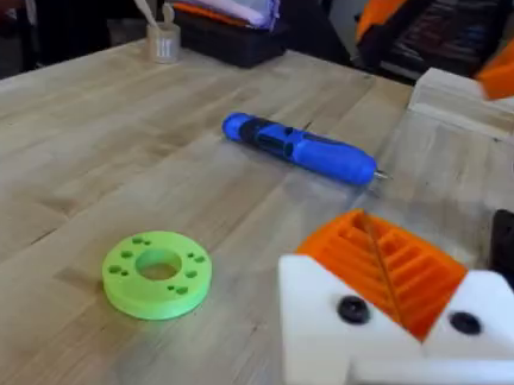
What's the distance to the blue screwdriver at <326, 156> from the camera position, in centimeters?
53.1cm, roughly.
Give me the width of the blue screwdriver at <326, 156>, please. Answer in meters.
About 0.043m, judging by the image.
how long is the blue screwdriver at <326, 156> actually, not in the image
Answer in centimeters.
I make the blue screwdriver at <326, 156> about 22.9cm.
